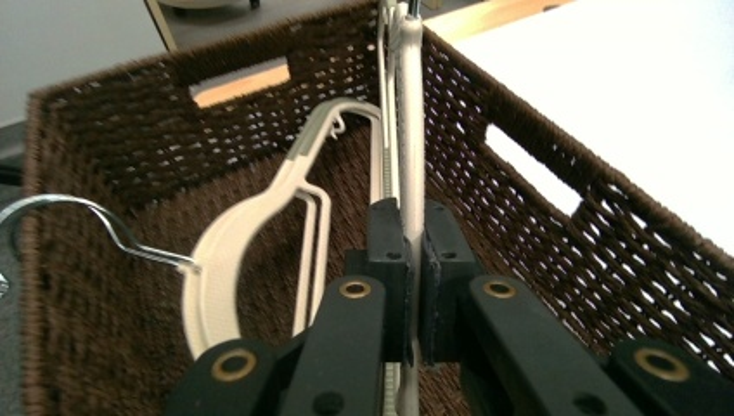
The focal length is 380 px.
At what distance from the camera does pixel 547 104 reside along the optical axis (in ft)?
1.348

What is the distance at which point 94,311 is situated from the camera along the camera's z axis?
0.191 meters

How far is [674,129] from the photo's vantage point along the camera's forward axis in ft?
1.282

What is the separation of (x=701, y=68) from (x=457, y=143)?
39.4cm

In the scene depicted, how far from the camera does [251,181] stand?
0.334m

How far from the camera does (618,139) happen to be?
38.0cm

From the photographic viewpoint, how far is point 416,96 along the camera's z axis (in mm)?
85

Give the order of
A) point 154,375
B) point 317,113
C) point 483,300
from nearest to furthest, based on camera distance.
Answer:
point 483,300 < point 154,375 < point 317,113

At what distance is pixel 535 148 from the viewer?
223mm

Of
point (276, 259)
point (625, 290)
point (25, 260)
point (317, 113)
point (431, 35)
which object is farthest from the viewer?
point (317, 113)

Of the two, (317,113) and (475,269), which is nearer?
(475,269)

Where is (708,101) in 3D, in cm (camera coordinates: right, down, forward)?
(38.2, -11.9, 41.8)

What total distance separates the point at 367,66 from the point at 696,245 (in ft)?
0.900

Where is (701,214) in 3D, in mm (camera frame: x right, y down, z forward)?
(293, 5, 327)

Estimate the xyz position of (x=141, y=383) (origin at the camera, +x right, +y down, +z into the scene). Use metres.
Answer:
(-0.129, 0.100, 0.211)

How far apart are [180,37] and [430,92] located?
1.641 m

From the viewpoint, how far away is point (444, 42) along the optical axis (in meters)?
0.263

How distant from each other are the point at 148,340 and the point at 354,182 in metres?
0.194

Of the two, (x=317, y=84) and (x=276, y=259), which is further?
(x=317, y=84)

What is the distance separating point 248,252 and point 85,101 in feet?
0.484

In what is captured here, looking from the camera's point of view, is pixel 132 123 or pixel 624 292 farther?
pixel 132 123

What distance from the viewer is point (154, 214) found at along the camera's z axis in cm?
31.2

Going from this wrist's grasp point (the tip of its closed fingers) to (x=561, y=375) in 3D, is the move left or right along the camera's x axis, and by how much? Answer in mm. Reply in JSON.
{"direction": "right", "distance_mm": 18}

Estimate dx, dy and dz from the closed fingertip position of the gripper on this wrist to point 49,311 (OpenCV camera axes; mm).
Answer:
(-144, 36, 44)

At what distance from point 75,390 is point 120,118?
184 millimetres

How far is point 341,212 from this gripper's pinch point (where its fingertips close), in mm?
205

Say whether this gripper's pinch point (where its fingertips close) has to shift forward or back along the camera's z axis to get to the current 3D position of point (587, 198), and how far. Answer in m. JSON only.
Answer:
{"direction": "forward", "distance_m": 0.091}
